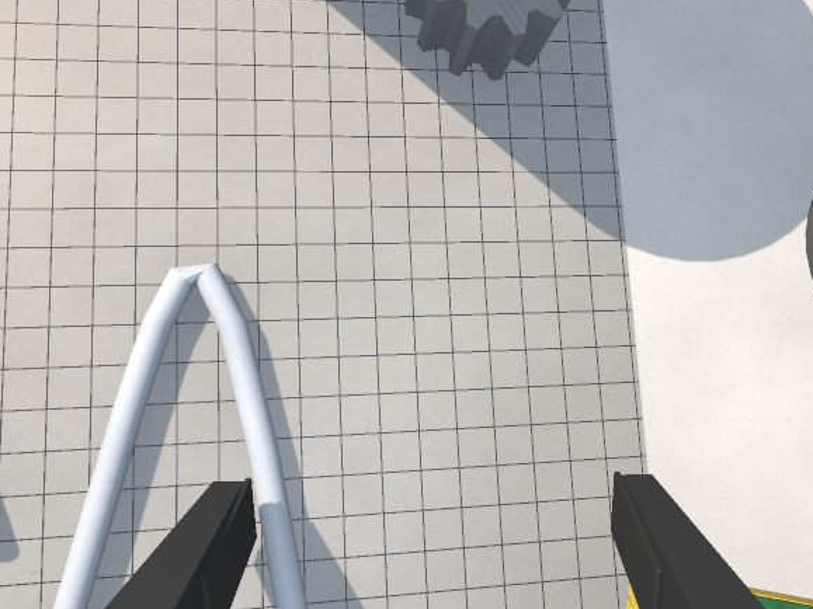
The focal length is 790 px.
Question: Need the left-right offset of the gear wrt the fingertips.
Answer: 1.3 centimeters to the right

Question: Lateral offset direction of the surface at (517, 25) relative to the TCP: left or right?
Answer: right

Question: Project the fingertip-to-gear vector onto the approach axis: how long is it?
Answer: 4.4 centimeters

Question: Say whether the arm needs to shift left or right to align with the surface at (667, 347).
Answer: right

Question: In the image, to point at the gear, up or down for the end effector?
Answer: up

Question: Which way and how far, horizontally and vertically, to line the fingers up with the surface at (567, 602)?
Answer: 3.1 centimeters to the right / 3.1 centimeters down

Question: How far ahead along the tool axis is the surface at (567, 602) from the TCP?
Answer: 0.8 centimeters

